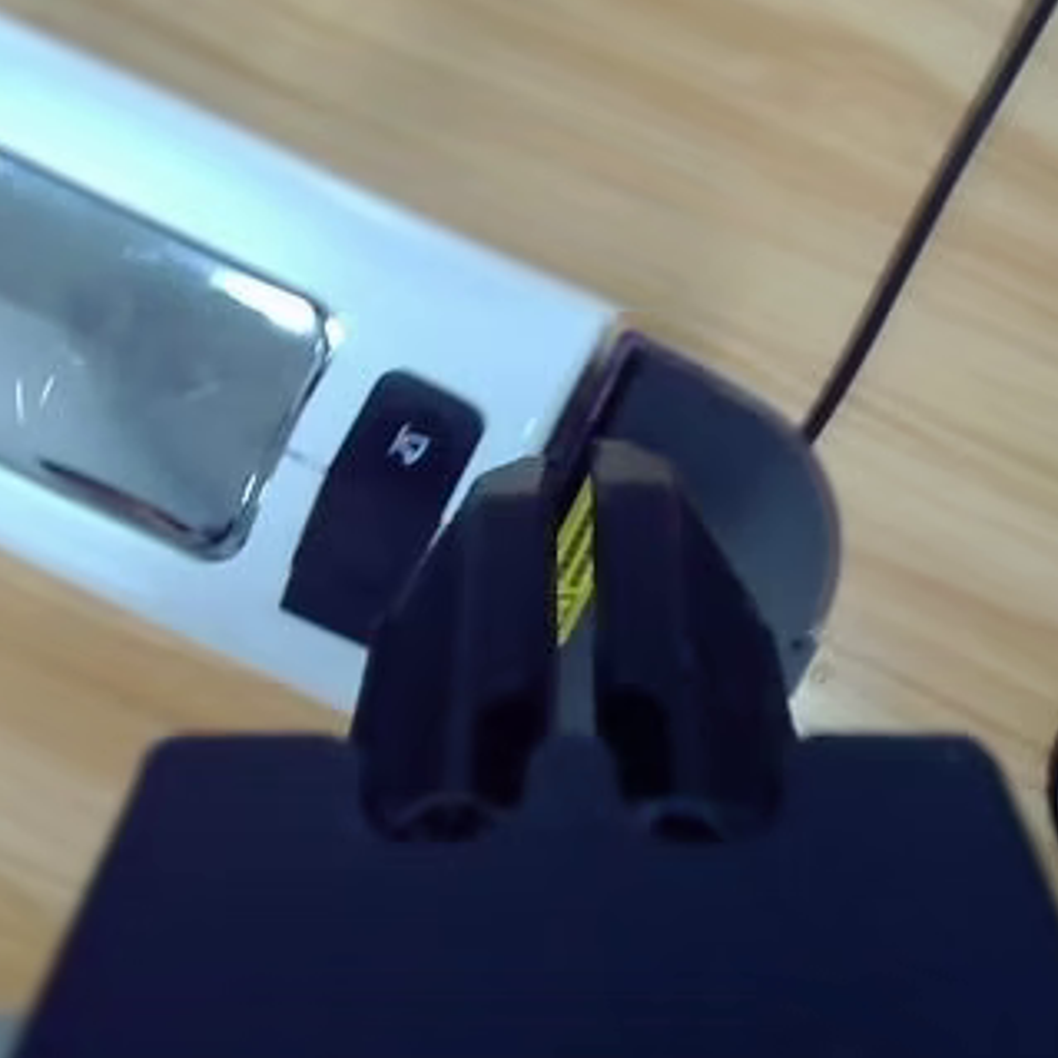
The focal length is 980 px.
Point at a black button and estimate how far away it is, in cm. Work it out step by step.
Pixel: (416, 436)
Edges: (322, 623), (434, 390)
Size in the image = √((434 - 322)² + (623 - 390)²) = 259 px
Real size ≈ 4.6 cm
Distance from the camera = focal length · real size / size in the image = 980 · 4.6 / 259 = 17.4 cm
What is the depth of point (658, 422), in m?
0.220
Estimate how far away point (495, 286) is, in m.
0.188
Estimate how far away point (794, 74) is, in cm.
37.8
